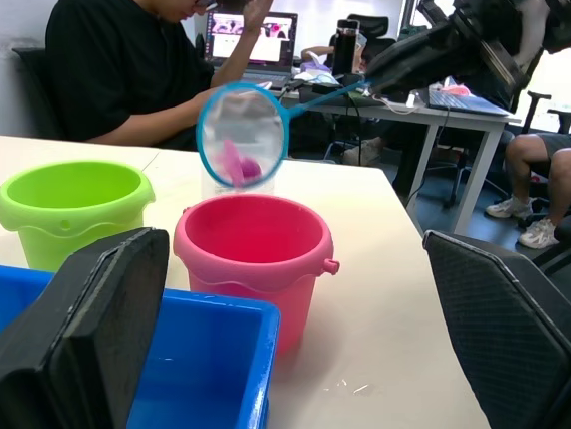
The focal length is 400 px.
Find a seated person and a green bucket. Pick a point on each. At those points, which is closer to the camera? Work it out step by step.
Seated person: pixel (131, 60), depth ≈ 89.3 cm
Green bucket: pixel (71, 210), depth ≈ 30.4 cm
Compare the depths: 30.4 < 89.3
Closer to the camera: green bucket
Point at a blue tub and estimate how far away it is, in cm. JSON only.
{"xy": [218, 371], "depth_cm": 25.0}
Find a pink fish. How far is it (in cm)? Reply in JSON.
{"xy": [236, 165], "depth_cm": 32.7}
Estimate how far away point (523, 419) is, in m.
0.065
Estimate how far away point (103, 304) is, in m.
0.063
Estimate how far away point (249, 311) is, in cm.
23.3
